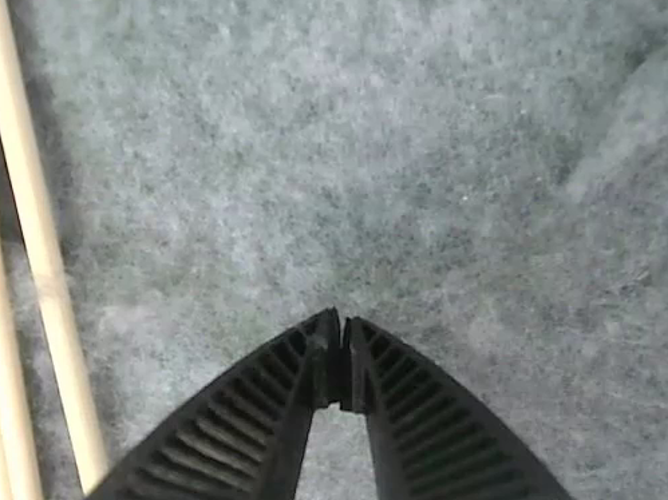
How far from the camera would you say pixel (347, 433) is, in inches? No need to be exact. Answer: 5 in
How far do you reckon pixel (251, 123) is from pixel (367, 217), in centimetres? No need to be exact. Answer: 3 cm
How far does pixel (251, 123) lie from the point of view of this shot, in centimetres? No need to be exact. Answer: 12 cm
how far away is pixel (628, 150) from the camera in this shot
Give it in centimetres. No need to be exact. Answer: 11 cm
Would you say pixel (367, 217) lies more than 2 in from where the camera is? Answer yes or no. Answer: yes
